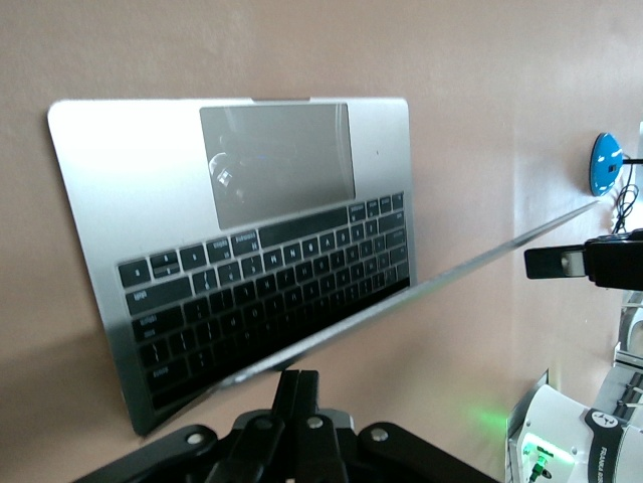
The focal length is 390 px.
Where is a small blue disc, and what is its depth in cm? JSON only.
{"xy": [605, 163], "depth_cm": 82.0}
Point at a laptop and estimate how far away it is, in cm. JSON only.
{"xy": [251, 161], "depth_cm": 28.5}
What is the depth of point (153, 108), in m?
0.24
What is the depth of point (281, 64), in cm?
29.7
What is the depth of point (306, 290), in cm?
33.3
